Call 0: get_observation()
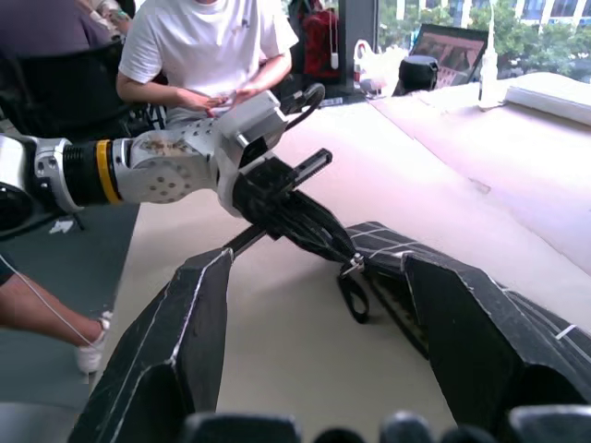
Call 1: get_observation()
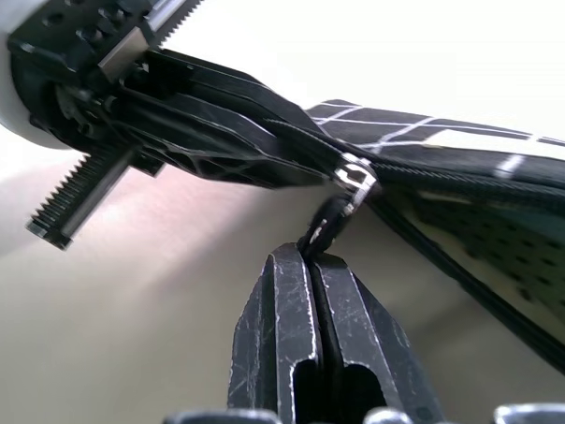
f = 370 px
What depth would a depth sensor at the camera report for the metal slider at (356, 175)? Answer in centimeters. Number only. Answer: 8.4
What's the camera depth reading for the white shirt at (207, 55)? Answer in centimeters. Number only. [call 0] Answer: 99.8
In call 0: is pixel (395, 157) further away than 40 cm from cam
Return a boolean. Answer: true
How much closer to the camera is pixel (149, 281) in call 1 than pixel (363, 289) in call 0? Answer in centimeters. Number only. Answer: 12.0
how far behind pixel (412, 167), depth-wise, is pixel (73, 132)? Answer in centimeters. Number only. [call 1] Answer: 3.9
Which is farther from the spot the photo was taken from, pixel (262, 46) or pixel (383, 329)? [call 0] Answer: pixel (262, 46)
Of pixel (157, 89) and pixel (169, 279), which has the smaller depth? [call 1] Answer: pixel (157, 89)
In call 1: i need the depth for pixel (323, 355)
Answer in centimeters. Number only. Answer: 6.1
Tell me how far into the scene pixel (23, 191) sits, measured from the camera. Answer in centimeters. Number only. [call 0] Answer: 28.6
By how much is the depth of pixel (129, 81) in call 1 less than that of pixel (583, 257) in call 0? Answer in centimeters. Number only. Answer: 18.7
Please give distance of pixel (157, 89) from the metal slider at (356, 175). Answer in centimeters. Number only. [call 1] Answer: 7.2
